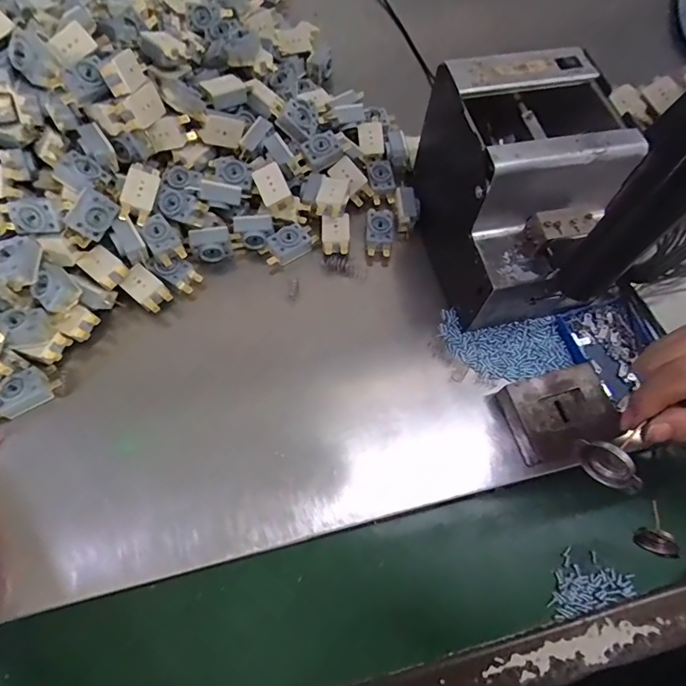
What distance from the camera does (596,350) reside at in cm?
41.3

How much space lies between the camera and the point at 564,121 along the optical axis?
1.302 feet

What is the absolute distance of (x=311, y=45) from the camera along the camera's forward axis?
52.6 centimetres

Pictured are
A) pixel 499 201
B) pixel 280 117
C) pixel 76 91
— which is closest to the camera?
pixel 499 201

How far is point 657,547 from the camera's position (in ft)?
1.06

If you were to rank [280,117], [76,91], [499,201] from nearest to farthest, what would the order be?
[499,201] < [76,91] < [280,117]

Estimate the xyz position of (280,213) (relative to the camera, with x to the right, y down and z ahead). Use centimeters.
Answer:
(-6.1, -12.5, 43.6)

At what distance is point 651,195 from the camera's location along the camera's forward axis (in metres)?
0.27

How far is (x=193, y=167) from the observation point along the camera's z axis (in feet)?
1.44

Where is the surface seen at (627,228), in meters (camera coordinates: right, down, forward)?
(0.191, -0.077, 0.301)

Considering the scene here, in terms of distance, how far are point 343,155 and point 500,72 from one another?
6.50 inches

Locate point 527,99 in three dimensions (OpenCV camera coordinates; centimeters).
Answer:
(15.6, -20.6, 37.9)

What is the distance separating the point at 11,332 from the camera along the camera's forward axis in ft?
1.16

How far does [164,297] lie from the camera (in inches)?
15.90

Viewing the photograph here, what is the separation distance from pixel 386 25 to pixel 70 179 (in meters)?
0.47

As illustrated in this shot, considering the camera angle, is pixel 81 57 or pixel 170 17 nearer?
pixel 81 57

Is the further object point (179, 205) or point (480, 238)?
point (179, 205)

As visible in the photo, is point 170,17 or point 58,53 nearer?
point 58,53

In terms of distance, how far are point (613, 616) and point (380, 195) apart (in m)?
0.42

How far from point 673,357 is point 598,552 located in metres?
0.19

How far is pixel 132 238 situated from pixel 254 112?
0.18 metres

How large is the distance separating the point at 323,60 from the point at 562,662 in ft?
2.07

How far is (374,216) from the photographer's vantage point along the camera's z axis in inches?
17.50
